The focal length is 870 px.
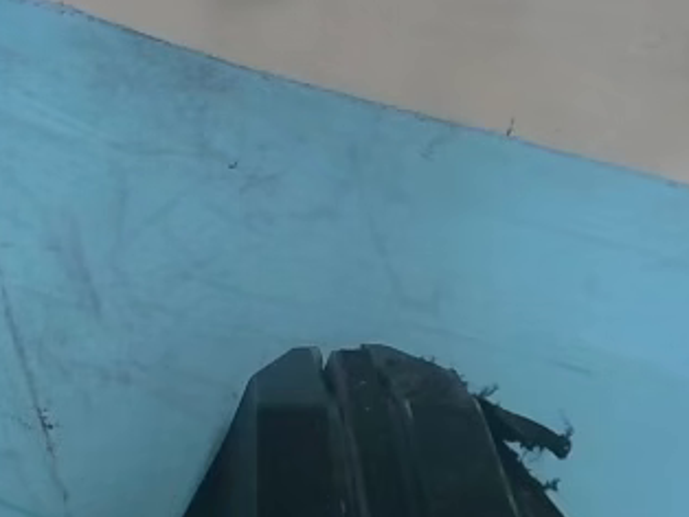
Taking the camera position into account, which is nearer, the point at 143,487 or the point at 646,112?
the point at 143,487

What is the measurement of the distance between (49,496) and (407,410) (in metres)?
0.041

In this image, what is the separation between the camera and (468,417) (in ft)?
0.238

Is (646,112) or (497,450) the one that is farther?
(646,112)

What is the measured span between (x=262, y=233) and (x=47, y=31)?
4.7cm

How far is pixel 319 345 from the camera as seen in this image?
0.323ft

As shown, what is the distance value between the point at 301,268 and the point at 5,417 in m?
0.038

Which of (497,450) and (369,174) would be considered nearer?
(497,450)

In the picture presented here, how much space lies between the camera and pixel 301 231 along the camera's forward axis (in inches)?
4.27

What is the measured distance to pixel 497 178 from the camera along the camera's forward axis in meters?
0.115

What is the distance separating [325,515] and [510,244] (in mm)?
56

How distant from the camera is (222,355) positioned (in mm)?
97

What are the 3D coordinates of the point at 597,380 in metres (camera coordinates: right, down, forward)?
(0.029, 0.014, 0.101)

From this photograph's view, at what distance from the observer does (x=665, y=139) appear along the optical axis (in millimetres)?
120

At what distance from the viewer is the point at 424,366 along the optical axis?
0.079 metres

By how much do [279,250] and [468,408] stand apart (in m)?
0.040

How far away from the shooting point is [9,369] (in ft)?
0.315

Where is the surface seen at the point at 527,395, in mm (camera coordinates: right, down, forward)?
(21, 16, 100)

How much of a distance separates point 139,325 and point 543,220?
0.171 ft

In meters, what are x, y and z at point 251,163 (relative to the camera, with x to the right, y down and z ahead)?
(-0.012, -0.012, 0.114)

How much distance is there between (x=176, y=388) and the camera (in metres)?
0.094
